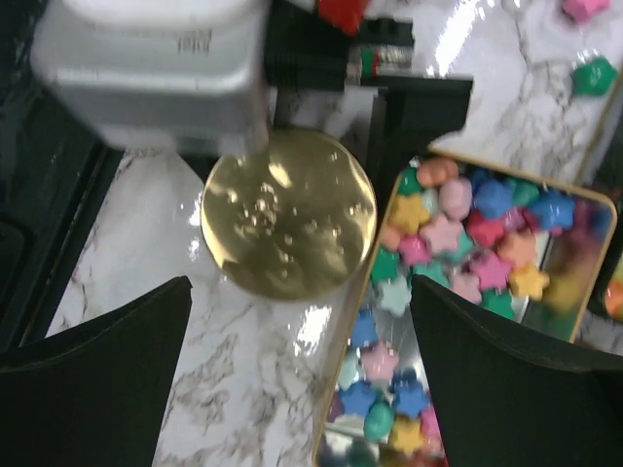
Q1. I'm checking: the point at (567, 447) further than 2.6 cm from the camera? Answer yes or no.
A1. Yes.

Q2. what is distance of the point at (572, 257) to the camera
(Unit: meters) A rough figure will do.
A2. 0.22 m.

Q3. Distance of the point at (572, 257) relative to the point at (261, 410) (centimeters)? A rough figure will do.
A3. 22 cm.

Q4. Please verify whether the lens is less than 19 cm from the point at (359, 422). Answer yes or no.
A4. No.

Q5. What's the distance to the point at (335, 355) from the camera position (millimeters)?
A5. 230 mm.

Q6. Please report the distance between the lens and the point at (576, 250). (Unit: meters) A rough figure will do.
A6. 0.21 m.

